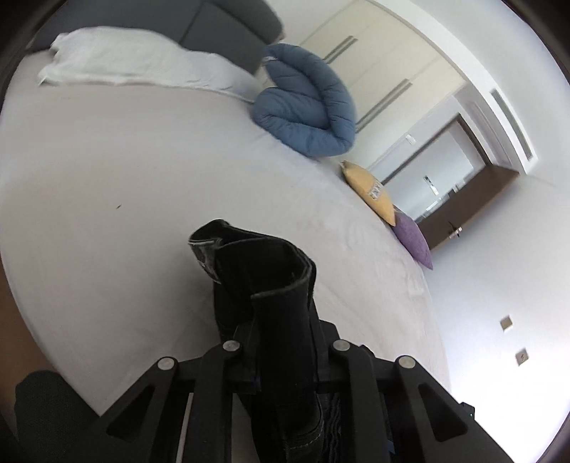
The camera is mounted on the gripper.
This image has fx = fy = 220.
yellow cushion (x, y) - (374,194)
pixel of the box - No box in this image
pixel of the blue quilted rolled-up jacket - (310,103)
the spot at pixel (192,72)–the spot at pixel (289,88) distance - 41.9 cm
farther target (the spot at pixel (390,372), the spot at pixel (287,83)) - The spot at pixel (287,83)
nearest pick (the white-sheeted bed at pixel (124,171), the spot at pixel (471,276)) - The white-sheeted bed at pixel (124,171)
